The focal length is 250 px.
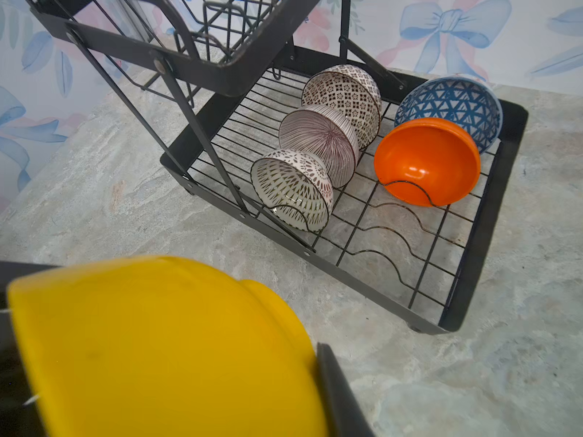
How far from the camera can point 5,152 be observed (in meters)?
0.477

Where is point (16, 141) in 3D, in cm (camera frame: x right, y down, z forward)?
(-55.9, -14.8, 48.8)

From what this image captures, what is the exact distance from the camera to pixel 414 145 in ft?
0.974

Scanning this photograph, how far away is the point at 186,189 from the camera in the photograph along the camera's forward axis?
0.405m

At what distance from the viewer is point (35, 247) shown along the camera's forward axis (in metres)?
0.403

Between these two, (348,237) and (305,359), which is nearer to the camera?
(305,359)

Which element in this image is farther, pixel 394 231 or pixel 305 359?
pixel 394 231

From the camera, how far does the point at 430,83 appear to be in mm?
290

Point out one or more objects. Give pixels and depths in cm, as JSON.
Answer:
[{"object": "dish rack", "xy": [480, 234], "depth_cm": 27.0}, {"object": "blue bowl", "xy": [449, 102], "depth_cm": 33.1}]

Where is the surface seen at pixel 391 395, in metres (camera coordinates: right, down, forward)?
(0.108, 0.179, 0.265)

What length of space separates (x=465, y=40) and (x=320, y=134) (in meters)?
0.277

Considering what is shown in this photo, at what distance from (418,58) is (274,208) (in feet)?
1.194

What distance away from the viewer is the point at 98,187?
43.6 cm

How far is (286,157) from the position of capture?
0.260 meters

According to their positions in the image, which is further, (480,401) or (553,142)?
(553,142)

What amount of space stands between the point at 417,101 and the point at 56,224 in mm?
603

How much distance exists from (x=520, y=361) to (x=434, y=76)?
1.383ft

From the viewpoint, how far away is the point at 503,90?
0.405 meters
